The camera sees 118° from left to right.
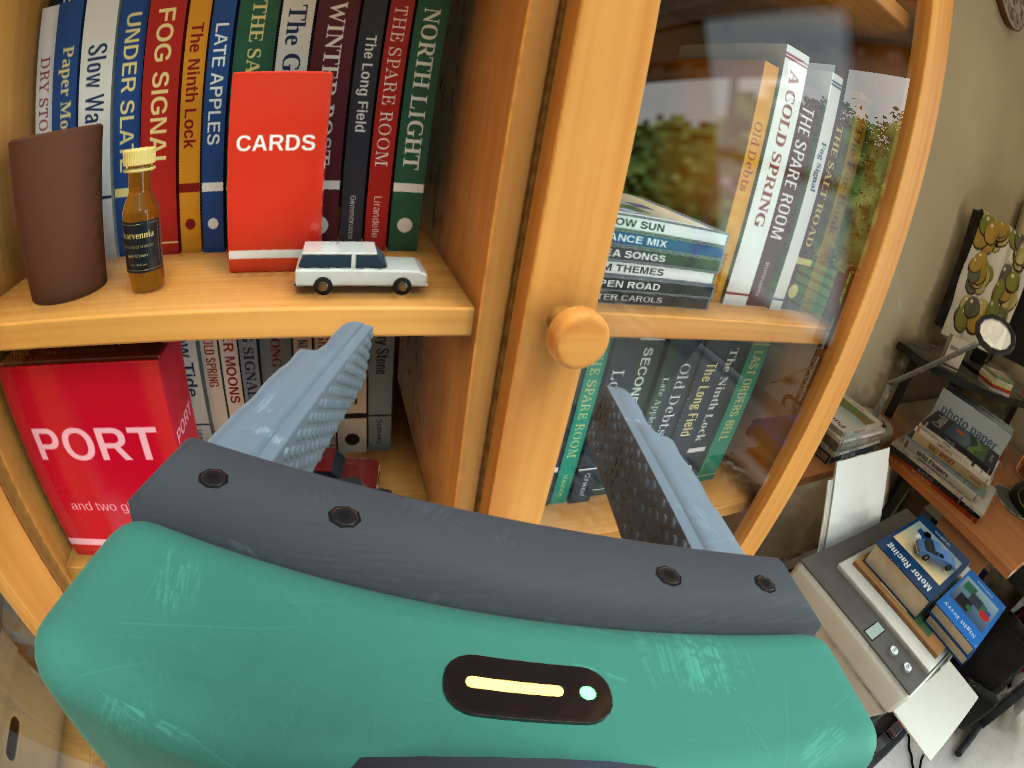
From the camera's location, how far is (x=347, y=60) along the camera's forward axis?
26.9cm

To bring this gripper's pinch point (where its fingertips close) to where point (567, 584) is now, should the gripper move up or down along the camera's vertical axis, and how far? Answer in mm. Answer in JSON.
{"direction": "down", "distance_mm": 28}

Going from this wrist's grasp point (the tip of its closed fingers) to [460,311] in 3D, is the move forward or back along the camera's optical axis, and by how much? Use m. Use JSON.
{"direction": "forward", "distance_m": 0.088}

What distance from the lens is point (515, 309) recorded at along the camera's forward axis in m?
0.270

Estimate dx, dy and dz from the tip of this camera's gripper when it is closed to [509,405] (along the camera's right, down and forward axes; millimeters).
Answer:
(9, 12, 101)

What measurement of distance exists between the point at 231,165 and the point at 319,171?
0.055 meters

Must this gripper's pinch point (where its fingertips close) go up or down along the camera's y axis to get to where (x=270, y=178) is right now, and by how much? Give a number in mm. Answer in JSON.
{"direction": "up", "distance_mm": 122}

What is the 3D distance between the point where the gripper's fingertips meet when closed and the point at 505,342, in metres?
0.104

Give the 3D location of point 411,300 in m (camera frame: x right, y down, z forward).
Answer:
(-0.056, -0.047, 0.271)

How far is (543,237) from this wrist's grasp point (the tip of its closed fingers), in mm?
94

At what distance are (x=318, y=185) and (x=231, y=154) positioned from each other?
5.8cm

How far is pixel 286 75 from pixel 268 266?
118 millimetres

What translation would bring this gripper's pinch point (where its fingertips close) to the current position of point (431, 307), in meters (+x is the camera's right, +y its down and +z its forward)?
(-0.034, -0.042, 0.082)

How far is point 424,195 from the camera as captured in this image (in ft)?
1.399

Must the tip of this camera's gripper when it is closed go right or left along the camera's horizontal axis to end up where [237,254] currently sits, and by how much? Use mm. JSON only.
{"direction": "left", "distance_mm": 159}

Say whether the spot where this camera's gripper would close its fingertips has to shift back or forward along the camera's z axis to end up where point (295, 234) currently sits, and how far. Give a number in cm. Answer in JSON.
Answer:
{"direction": "forward", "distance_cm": 8.9}

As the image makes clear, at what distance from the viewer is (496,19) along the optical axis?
23.2 centimetres

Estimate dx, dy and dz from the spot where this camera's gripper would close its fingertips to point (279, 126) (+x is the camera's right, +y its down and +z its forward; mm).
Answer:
(-124, -149, 52)

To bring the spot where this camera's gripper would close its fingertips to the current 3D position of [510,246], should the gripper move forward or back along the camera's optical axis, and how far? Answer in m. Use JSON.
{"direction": "forward", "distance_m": 0.070}

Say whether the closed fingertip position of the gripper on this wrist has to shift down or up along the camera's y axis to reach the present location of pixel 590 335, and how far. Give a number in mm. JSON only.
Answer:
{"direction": "up", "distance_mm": 24}
